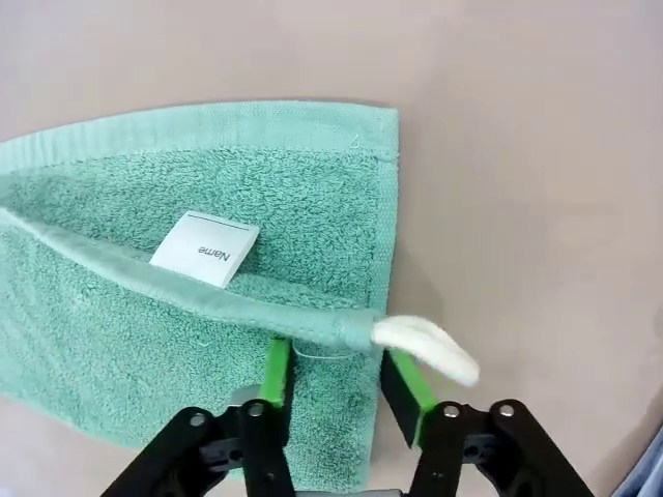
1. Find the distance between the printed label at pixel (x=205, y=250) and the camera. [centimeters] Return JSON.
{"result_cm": 12.7}
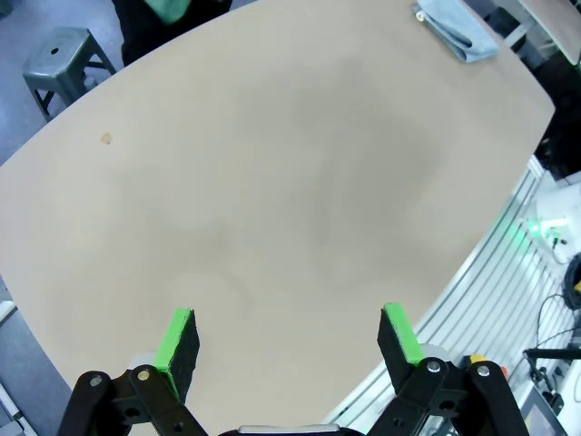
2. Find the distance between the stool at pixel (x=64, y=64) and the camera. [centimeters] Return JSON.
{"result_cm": 89.5}
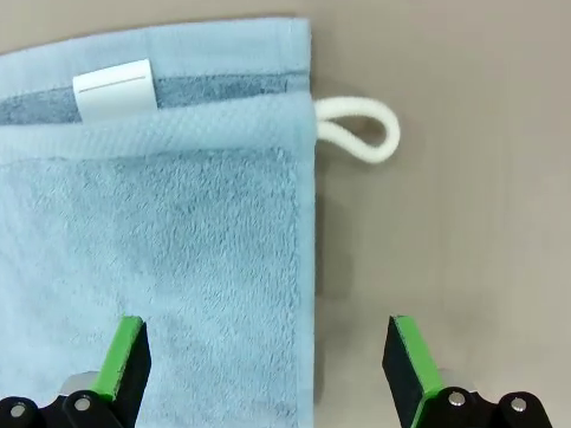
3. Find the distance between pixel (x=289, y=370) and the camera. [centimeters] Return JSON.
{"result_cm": 17.7}
